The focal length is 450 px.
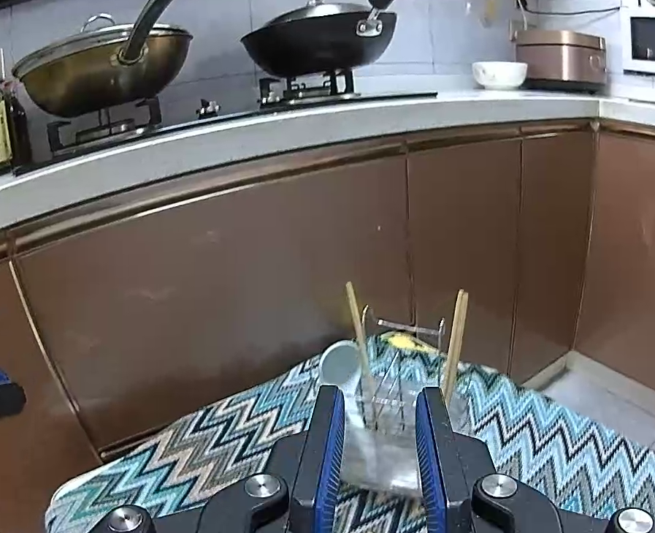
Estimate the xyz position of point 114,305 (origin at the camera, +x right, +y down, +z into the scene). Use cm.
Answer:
(-26.8, 4.5, 51.9)

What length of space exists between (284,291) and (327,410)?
1.760 feet

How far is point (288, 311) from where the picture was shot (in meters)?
0.651

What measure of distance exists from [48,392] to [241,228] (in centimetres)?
34.3

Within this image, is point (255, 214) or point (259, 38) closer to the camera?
point (255, 214)

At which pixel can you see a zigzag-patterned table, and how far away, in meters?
(588, 460), 0.397 meters

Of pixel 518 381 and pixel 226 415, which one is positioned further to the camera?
pixel 518 381

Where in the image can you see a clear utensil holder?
(384, 431)

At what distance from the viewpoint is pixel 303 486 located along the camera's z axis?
0.078 metres

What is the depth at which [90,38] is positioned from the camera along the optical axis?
1.746 ft

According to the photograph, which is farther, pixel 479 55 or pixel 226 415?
pixel 479 55

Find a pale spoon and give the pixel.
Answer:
[338, 365]

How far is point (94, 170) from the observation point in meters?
0.456

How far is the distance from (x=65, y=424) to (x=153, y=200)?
0.329 meters

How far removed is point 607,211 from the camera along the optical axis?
3.157ft

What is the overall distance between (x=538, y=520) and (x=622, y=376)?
1266 millimetres

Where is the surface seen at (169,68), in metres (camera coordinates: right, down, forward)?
(-0.276, -0.336, 0.684)

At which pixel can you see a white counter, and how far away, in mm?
[296,116], 560 mm

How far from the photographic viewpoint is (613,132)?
88.6cm

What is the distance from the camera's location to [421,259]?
75.5 cm

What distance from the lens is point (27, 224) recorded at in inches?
17.13
